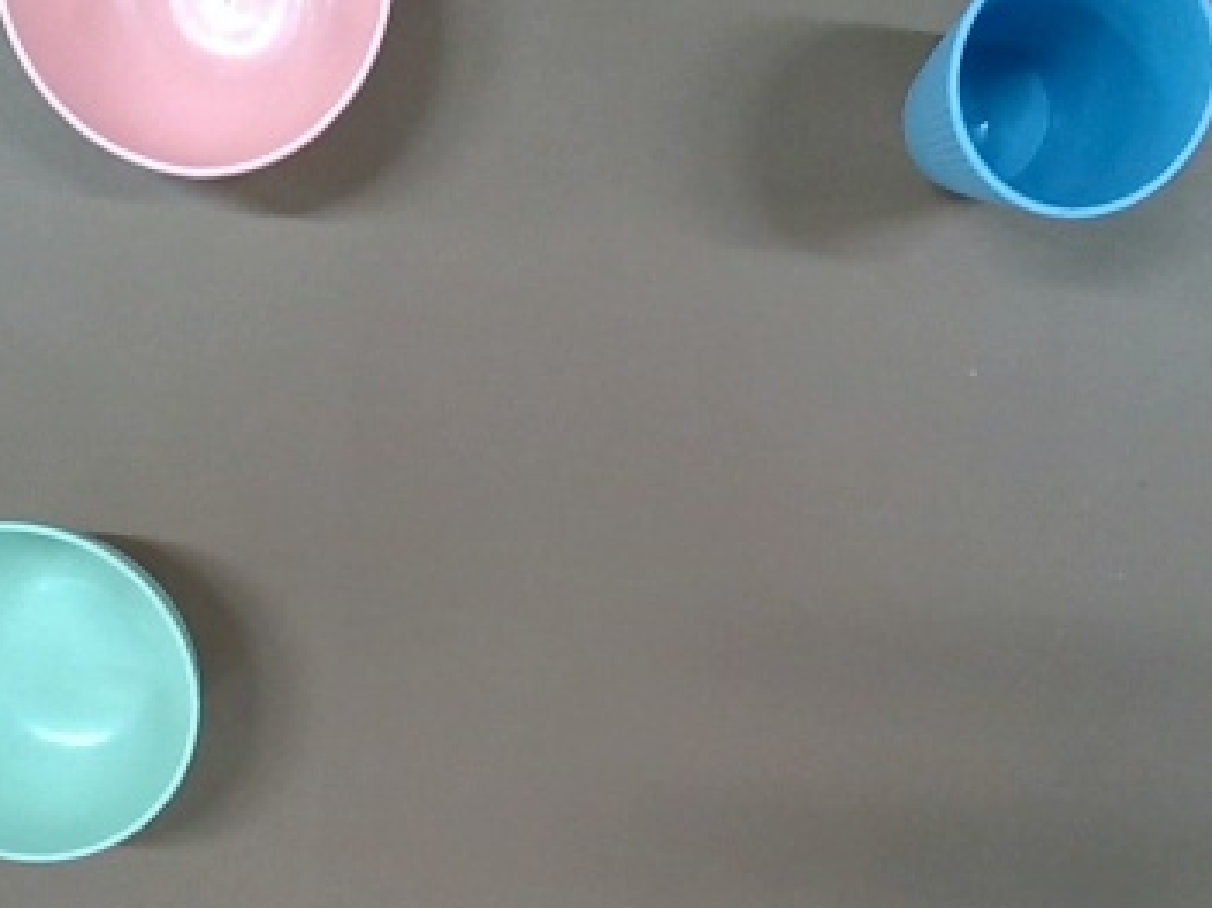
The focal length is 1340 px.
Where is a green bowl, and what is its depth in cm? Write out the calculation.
Pixel: (22, 692)
Endpoints: (22, 523), (22, 861)
Size in pixels = 861 - 523 = 338 px
Real size ≈ 13.3 cm
Depth = focal length · real size / size in pixels = 1340 · 13.3 / 338 = 52.7 cm
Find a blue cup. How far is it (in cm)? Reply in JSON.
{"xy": [1065, 98], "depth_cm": 48.6}
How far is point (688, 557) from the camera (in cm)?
54.4
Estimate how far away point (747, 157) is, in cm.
51.0
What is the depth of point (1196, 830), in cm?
56.6
